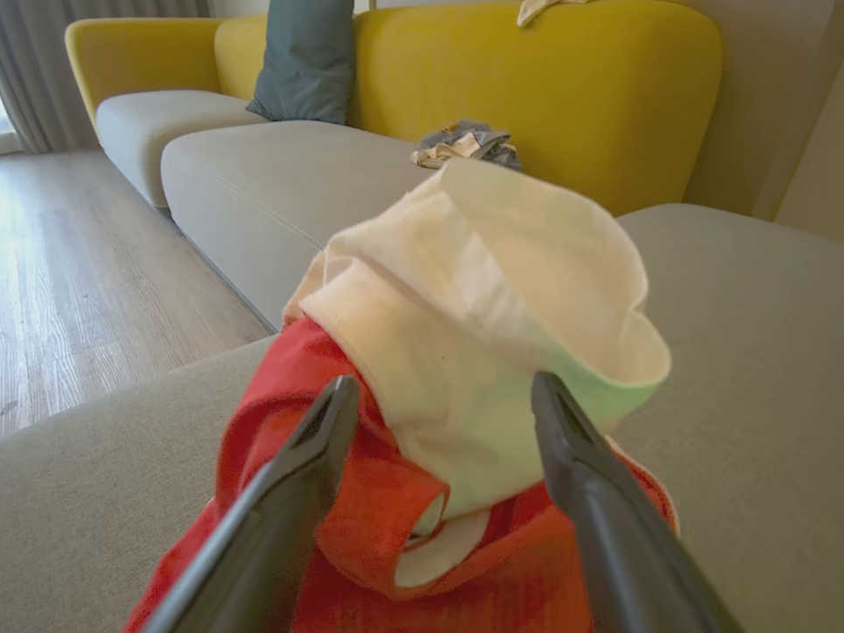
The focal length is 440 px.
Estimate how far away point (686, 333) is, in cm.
40.1
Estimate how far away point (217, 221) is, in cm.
92.1
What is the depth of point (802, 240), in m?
0.598
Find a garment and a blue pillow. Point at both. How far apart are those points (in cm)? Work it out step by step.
Garment: at (466, 139), depth ~ 81.4 cm
Blue pillow: at (306, 77), depth ~ 124.8 cm
Offset across the image ~ 56.4 cm
Depth offset = 124.8 - 81.4 = 43.4 cm
Total distance = sqrt(offset across the image**2 + depth offset**2) = sqrt(56.4**2 + 43.4**2) = 71.2 cm
